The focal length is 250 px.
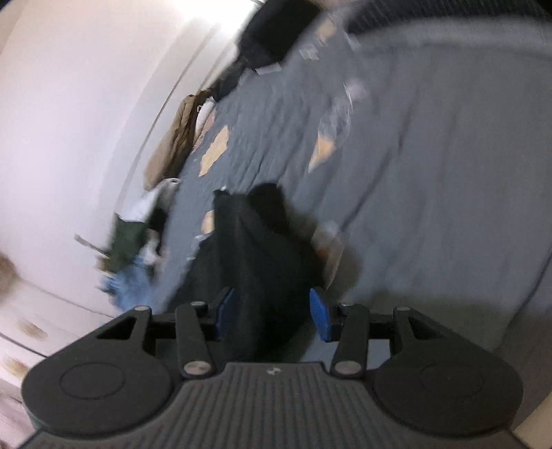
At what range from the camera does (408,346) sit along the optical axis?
6.1 centimetres

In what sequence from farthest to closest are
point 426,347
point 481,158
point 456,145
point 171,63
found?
point 171,63
point 456,145
point 481,158
point 426,347

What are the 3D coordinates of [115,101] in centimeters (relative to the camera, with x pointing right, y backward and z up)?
(-108.9, -135.6, 89.9)

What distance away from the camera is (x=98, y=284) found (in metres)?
2.01

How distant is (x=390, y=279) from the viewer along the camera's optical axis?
17.1 cm

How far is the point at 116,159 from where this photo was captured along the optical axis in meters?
1.53

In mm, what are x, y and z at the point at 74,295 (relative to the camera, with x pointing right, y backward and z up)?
(-2011, -1960, -641)

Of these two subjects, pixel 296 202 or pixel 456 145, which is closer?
pixel 456 145

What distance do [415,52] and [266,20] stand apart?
1.738 feet

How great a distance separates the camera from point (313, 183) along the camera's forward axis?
297 mm

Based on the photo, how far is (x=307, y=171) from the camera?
31.5 centimetres

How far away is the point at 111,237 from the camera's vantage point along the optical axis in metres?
1.11

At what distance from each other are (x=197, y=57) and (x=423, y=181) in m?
1.75

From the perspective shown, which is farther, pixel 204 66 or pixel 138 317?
pixel 204 66

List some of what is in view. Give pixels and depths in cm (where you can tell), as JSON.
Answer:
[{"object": "black garment", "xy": [255, 249]}, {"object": "bedspread", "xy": [431, 172], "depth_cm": 16.7}]

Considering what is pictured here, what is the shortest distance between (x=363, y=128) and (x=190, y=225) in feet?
1.93

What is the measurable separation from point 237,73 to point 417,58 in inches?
42.52

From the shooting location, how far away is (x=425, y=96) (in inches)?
7.35
